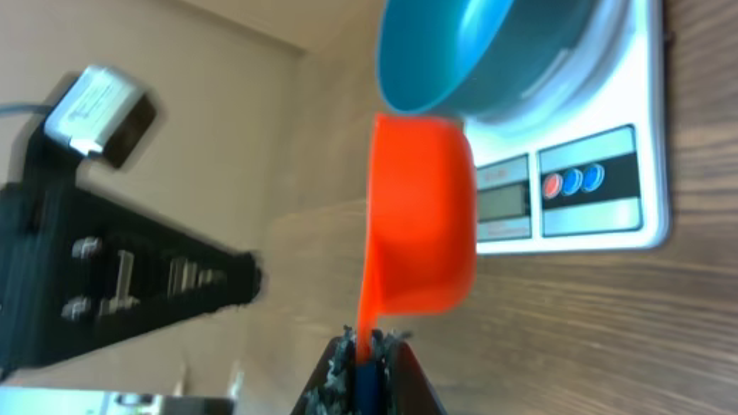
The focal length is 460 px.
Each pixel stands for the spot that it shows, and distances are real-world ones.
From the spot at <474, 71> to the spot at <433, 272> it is 163 mm.
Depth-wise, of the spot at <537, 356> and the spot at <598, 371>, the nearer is the spot at <598, 371>.
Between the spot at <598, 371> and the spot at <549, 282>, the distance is 59 mm.
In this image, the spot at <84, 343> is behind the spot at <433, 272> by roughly 67 mm.
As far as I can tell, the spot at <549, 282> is 287 mm from the camera.
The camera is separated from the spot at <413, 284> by 96 mm.
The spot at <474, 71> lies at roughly 230 mm from the camera.
